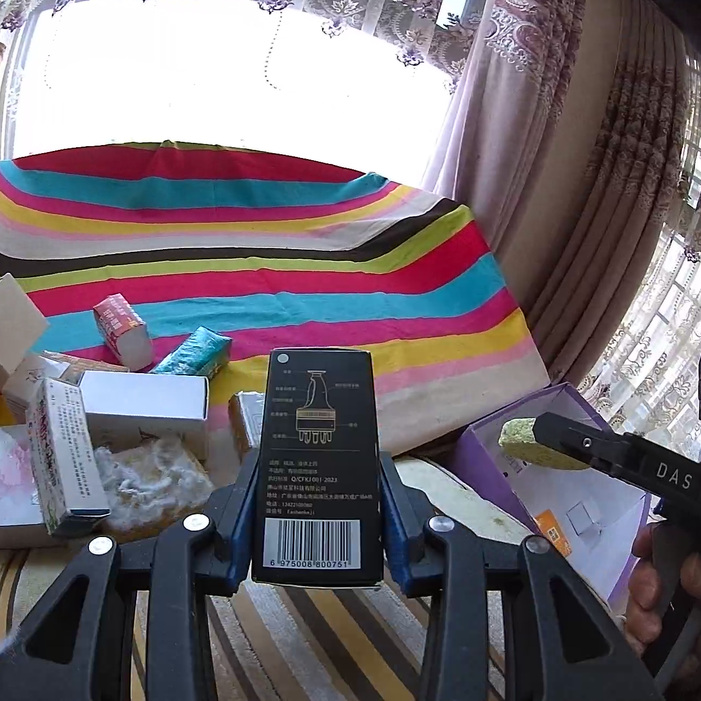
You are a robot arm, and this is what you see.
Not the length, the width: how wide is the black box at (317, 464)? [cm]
about 3.6 centimetres
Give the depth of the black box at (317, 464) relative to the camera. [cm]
about 9.7 centimetres
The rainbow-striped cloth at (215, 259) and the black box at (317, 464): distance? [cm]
about 39.3 centimetres
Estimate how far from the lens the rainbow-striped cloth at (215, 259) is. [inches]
about 16.4 inches
